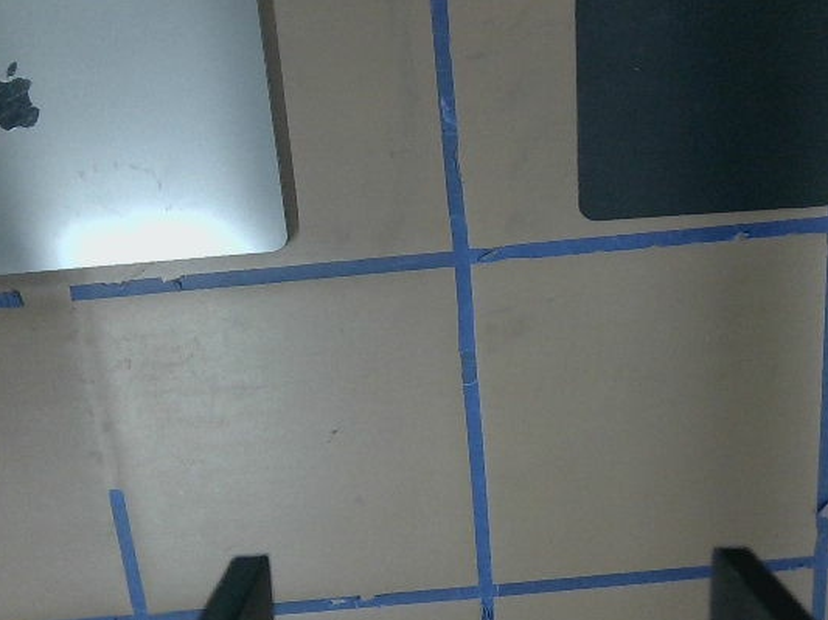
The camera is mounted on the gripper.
Give the two-axis move, ignoring depth, that centers the gripper on the notebook near (87, 89).
1: left by 0.217 meters, up by 0.156 meters 2: right by 0.217 meters, down by 0.156 meters 3: left by 0.217 meters, down by 0.156 meters 4: right by 0.217 meters, up by 0.156 meters
Answer:
1: left by 0.217 meters, up by 0.156 meters
Would a 0.15 meters advance of the TCP along its approach vector fall short of the notebook near (87, 89)?
1: Yes 2: No
Answer:
1: Yes
